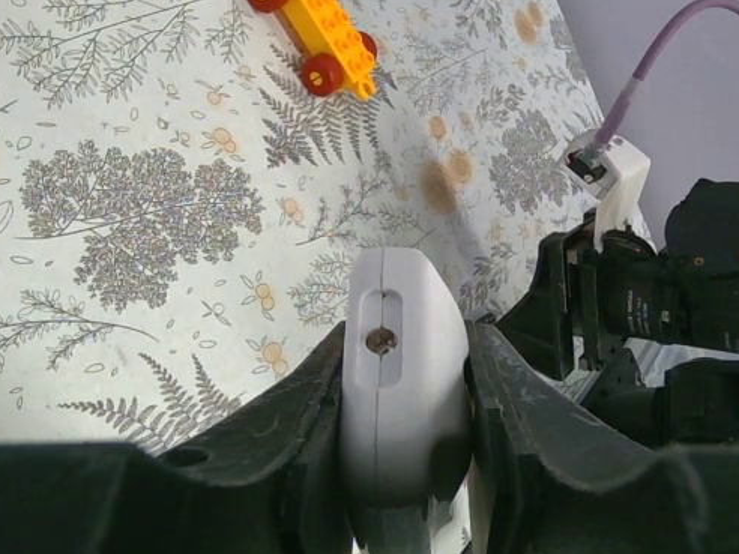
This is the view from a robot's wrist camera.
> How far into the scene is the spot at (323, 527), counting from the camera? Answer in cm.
Somewhere near 8.4 centimeters.
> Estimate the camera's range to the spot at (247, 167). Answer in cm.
About 40.3 centimeters from the camera.
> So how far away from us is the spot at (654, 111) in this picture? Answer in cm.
Somewhere near 76.7 centimeters.
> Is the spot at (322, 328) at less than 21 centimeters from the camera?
nope
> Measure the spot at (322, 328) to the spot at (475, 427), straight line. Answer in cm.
Just about 30.7 centimeters.
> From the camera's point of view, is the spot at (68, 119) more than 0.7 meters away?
nope
